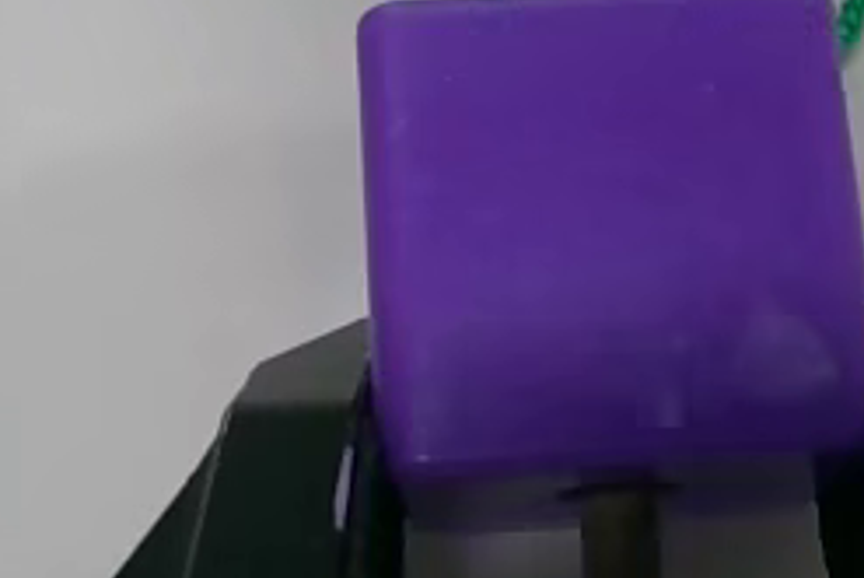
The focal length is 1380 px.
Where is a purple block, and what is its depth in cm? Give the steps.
Pixel: (620, 292)
Endpoints: (368, 267), (860, 229)
Size in the image = sqrt((860 - 368)**2 + (267 - 229)**2) = 493 px
Physical size ~ 2.8 cm
Depth = focal length * physical size / size in the image = 1380 * 2.8 / 493 = 7.8 cm
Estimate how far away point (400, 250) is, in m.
0.08
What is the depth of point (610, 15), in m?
0.08
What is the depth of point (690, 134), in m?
0.08
